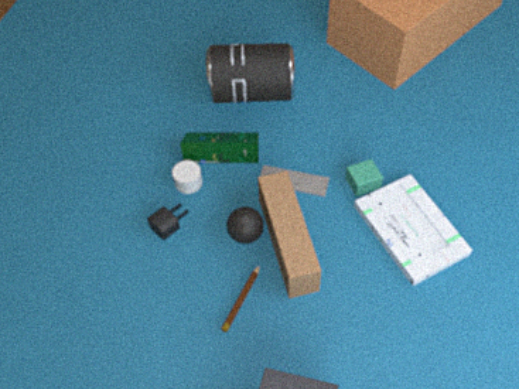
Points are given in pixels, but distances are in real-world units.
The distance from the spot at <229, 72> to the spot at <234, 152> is 10.1 centimetres.
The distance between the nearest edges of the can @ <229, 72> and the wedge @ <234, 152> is 3.9 centimetres.
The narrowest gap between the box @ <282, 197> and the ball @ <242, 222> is 0.5 centimetres.
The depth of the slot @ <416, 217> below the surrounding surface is 0.4 centimetres.
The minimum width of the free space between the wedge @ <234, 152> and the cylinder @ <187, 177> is 1.3 centimetres.
